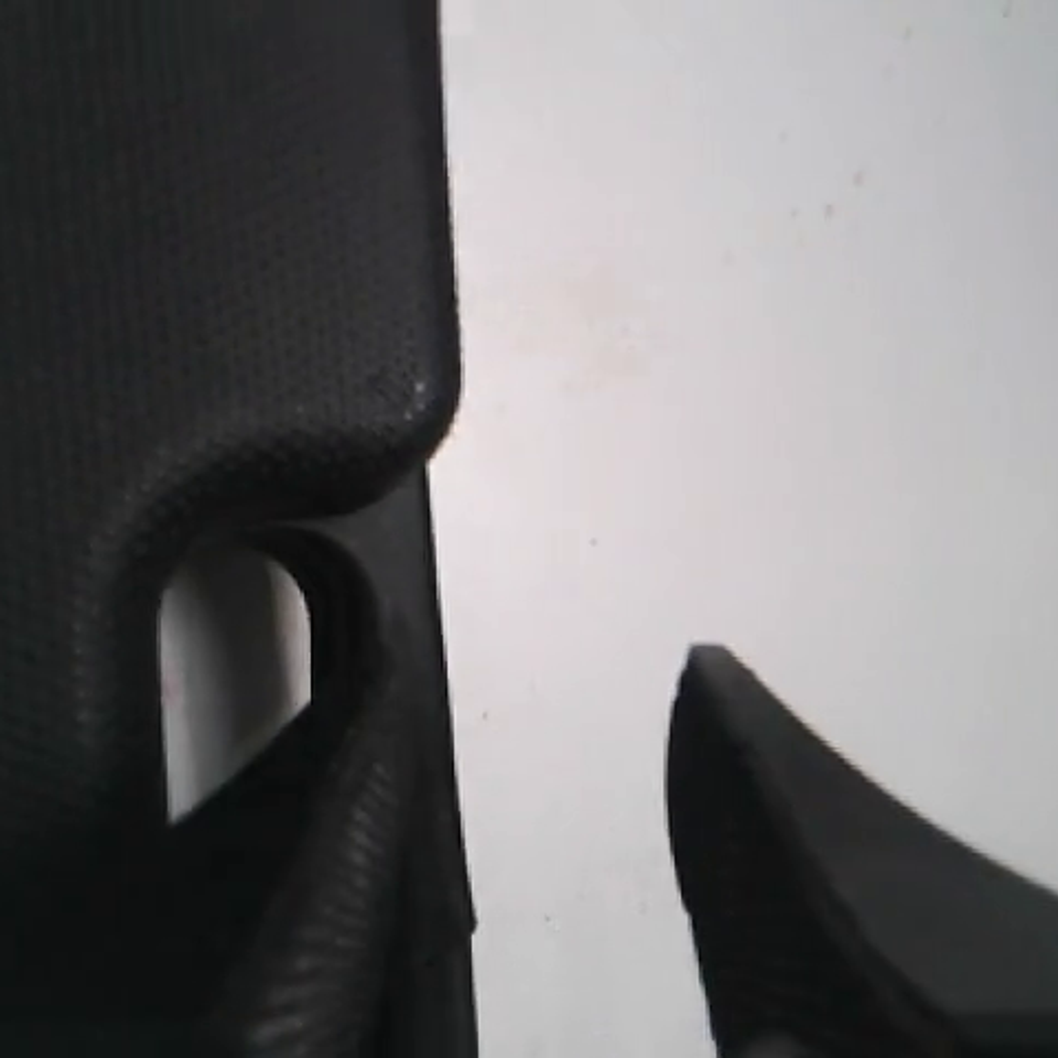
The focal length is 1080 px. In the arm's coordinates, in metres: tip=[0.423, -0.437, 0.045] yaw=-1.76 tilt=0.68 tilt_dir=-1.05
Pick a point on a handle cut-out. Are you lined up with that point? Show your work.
Handle cut-out: at (225, 673)
Where the gripper would land if lowered straight down: (320, 692)
Gap right in the image ≈ -0.018 m
Gap up in the image ≈ 0.005 m
Image right, in the arm's axes = (cos(yaw), sin(yaw)) = (cos(-1.76), sin(-1.76)) = (-0.188, -0.982)
Image up, in the arm's axes = (-sin(yaw), cos(yaw)) = (0.982, -0.188)
Move = gap right * image right + gap up * image up = -0.018 * (-0.188, -0.982) + 0.005 * (0.982, -0.188) = (0.008, 0.017) m
Goal = tip + move = (0.423, -0.437) + (0.008, 0.017) = (0.431, -0.420) m
Length of the move = sqrt(0.008^2 + 0.017^2) = 0.019 m
Lined up (within 0.02 m)? 0.019 < 0.02, so yes
